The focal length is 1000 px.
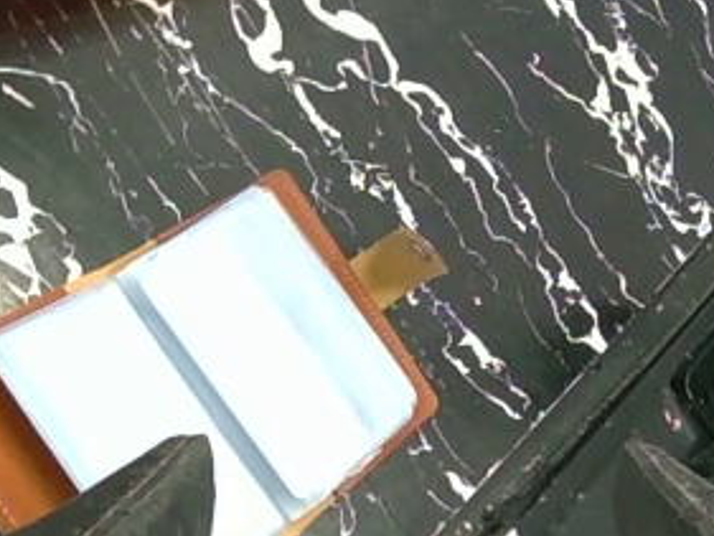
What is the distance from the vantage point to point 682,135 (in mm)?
518

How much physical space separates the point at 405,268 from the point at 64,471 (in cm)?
14.5

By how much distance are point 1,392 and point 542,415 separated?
215mm

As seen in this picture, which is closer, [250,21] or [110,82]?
[110,82]

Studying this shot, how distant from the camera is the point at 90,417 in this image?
10.99 inches

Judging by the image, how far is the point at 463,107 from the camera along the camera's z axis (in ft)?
1.423

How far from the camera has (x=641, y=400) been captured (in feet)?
1.433

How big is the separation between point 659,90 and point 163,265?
1.029 feet

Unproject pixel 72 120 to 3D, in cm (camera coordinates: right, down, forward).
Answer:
(-9.1, -4.7, 33.1)

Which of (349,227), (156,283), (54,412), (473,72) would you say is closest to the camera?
(54,412)

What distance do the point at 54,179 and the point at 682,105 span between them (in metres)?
0.344

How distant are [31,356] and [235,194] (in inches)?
3.91

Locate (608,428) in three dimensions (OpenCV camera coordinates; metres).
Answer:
(0.109, 0.069, 0.420)

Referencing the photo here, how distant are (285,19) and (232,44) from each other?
0.098ft

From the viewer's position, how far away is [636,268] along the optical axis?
46.1 centimetres

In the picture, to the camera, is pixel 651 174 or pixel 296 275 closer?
pixel 296 275

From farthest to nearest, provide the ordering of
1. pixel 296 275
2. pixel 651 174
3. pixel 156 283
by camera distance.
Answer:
pixel 651 174, pixel 296 275, pixel 156 283

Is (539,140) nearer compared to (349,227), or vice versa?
(349,227)

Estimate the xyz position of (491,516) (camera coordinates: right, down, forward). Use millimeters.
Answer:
(51, 94, 369)

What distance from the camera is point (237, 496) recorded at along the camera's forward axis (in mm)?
300

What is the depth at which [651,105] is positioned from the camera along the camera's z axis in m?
0.512

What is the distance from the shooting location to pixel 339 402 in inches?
13.02

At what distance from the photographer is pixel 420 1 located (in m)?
0.443
